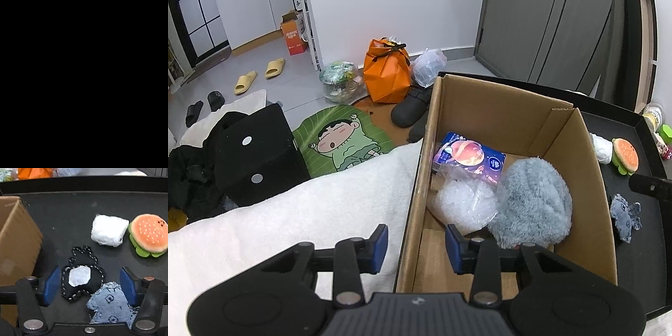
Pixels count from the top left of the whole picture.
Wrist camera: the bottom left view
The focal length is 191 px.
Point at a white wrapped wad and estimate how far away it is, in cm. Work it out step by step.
Pixel: (109, 229)
Opposite edges: (92, 227), (124, 233)
Size in the image = √((124 − 92)² + (233 − 227)²) = 33 px
Physical size ≈ 4.3 cm
Distance from the camera = focal length × physical size ÷ size in the image = 191 × 4.3 ÷ 33 = 24.9 cm
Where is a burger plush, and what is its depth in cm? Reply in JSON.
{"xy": [151, 234], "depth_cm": 22.5}
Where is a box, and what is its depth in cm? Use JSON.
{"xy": [13, 250], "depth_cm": 19.1}
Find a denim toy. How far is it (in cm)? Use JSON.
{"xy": [110, 306], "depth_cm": 18.9}
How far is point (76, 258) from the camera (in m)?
0.246
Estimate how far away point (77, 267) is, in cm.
23.2
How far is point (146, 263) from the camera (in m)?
0.235
